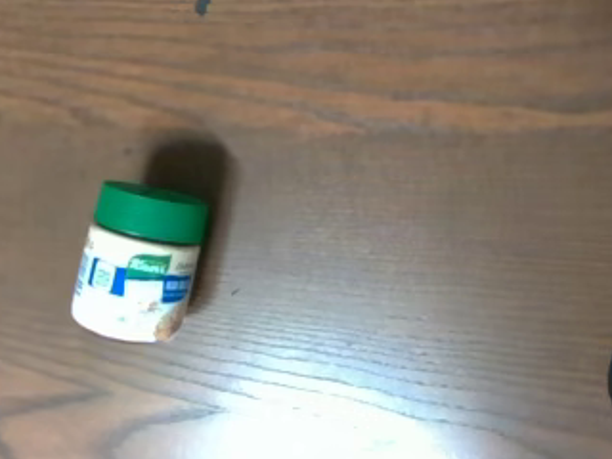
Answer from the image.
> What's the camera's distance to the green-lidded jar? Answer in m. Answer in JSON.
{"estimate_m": 0.350}
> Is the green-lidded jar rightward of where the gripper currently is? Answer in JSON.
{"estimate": false}
